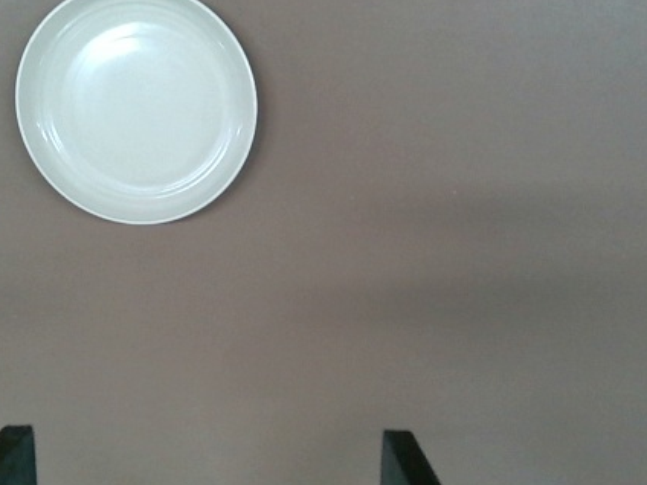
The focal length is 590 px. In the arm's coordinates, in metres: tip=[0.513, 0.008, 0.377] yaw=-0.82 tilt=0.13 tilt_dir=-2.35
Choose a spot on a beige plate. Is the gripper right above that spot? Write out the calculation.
Beige plate: at (136, 101)
Going straight down, the gripper lands at: (233, 189)
Gap right in the picture ≈ -0.081 m
Gap up in the picture ≈ 0.080 m
Picture right, in the arm's axes = (cos(yaw), sin(yaw)) = (cos(-0.82), sin(-0.82)) = (0.682, -0.731)
Picture up, in the arm's axes = (-sin(yaw), cos(yaw)) = (0.731, 0.682)
Move = gap right × picture right + gap up × picture up = -0.081 × (0.682, -0.731) + 0.080 × (0.731, 0.682) = (0.003, 0.114) m
Target = tip + move = (0.513, 0.008) + (0.003, 0.114) = (0.516, 0.122) m
Distance to move = √(0.003² + 0.114²) = 0.114 m
Lined up (within 0.02 m)? 0.114 ≥ 0.02, so no
